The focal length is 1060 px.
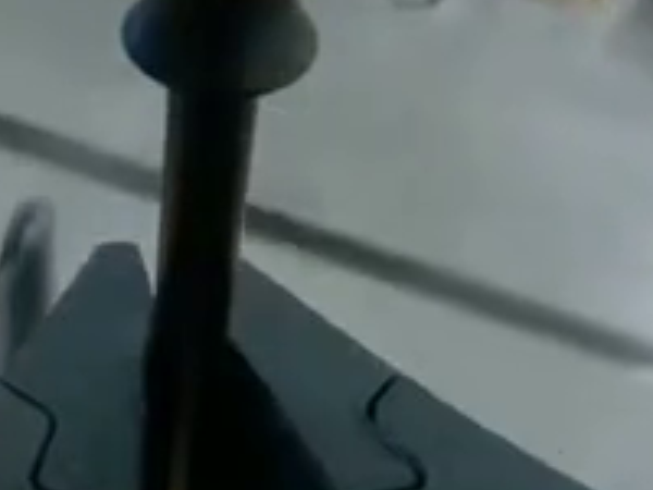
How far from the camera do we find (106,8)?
1.969 metres

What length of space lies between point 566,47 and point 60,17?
1161 millimetres

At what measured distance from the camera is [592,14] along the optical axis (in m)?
2.650

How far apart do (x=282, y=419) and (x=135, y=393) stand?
0.033 feet

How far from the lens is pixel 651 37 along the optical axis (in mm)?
2662

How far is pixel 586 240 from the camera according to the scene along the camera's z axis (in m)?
1.978

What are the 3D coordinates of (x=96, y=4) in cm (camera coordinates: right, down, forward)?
(-43.7, -45.8, 196.8)

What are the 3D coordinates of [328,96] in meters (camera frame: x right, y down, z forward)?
(-0.003, -0.279, 2.023)

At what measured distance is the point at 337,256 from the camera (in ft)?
5.610

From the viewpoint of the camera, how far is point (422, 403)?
76 millimetres

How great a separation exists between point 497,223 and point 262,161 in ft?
1.357

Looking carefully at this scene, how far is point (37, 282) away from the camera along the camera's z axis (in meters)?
0.284

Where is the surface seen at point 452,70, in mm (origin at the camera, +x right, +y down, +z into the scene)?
(244, -359, 2246)

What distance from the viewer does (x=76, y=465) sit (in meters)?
0.063

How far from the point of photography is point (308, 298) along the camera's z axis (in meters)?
1.619
